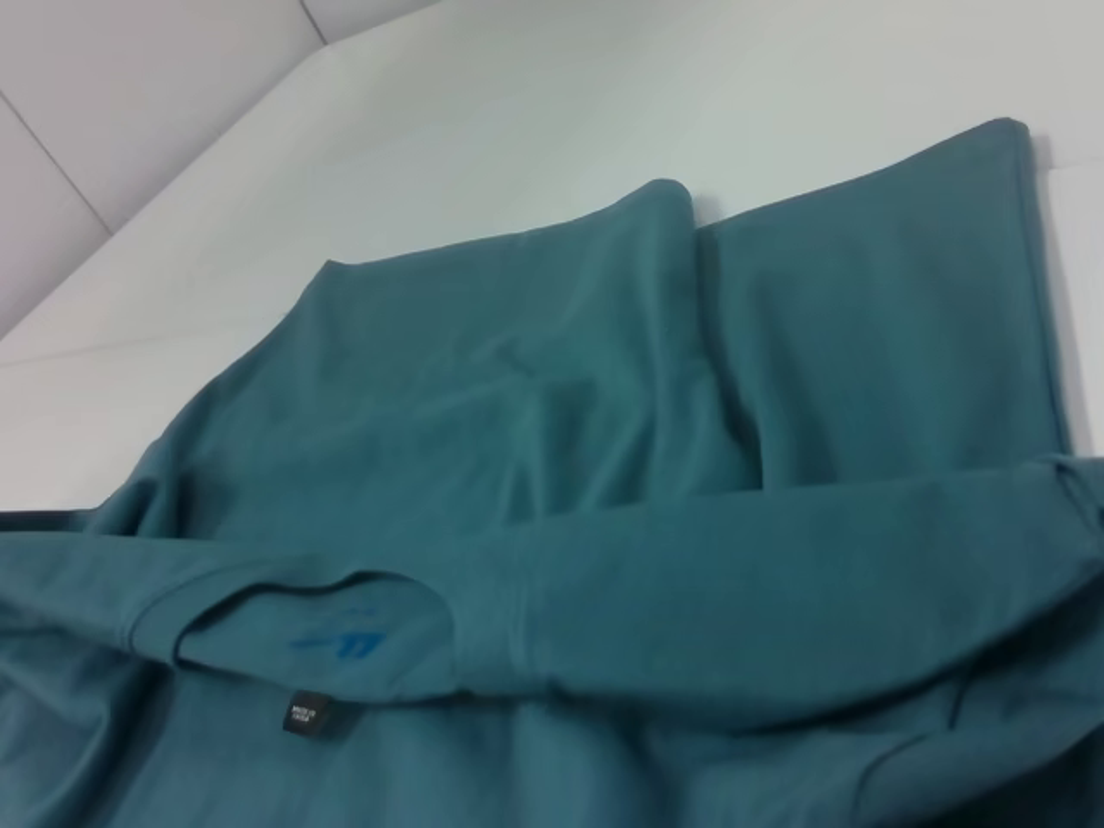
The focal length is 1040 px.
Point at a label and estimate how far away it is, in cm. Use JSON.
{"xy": [307, 715], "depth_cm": 36.4}
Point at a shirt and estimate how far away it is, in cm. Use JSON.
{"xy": [604, 432], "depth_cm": 42.0}
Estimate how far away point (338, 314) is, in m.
0.64
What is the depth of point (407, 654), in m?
0.36
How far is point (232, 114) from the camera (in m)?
1.19
